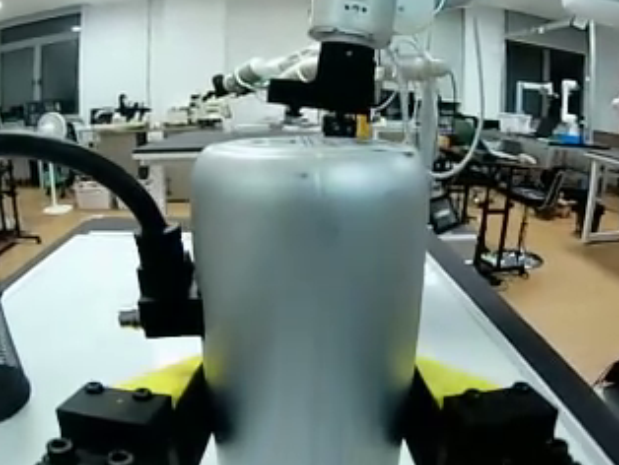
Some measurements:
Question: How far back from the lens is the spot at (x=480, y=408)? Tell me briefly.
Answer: Around 77 millimeters.

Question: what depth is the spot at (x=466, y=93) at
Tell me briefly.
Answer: Somewhere near 5066 millimeters.

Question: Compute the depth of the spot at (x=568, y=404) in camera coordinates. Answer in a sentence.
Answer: The camera is 277 millimeters from the spot at (x=568, y=404).

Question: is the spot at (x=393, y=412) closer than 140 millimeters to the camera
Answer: Yep

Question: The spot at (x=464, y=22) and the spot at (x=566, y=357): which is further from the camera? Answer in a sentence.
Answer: The spot at (x=464, y=22) is further.

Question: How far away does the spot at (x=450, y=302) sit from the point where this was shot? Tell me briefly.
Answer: 473 millimeters.

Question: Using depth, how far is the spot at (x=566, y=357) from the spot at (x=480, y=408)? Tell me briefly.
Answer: Approximately 1886 millimeters.

